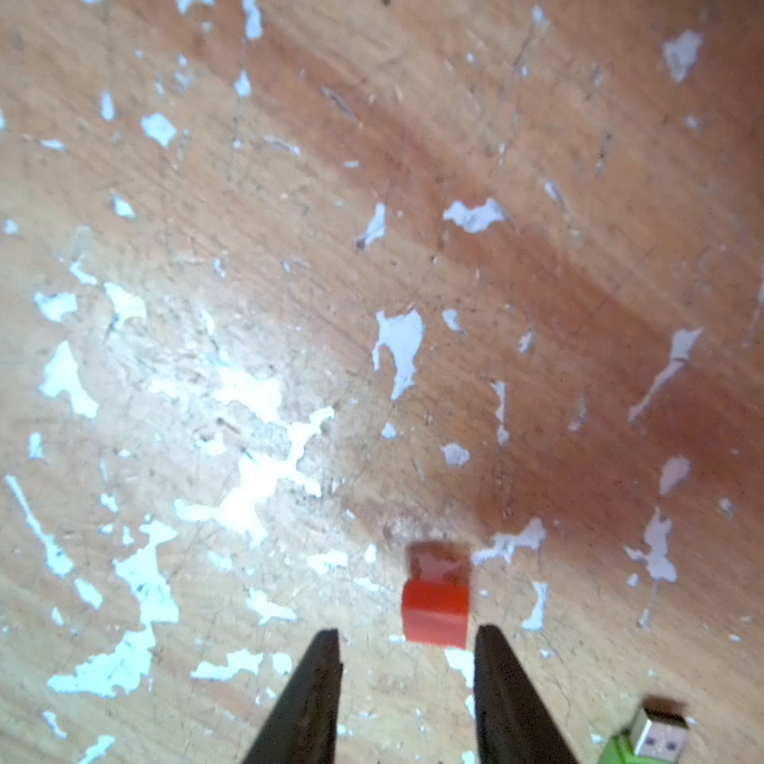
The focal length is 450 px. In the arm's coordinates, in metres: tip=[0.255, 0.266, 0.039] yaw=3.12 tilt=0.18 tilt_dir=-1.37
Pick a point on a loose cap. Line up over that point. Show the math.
Loose cap: pixel (434, 603)
Spot straight below the gripper: (415, 599)
Offset right in the image ≈ 0.005 m
Offset up in the image ≈ -0.001 m
Image right, in the arm's axes = (cos(yaw), sin(yaw)) = (cos(3.12), sin(3.12)) = (-1.000, 0.022)
Image up, in the arm's axes = (-sin(yaw), cos(yaw)) = (-0.022, -1.000)
Move = offset right * image right + offset up * image up = 0.005 * (-1.000, 0.022) + (-0.001) * (-0.022, -1.000) = (-0.005, 0.001) m
Goal = tip + move = (0.255, 0.266) + (-0.005, 0.001) = (0.250, 0.267) m
Length of the move = sqrt((-0.005)^2 + 0.001^2) = 0.005 m
Lined up before moving (within 0.02 m)? 0.005 < 0.02, so yes
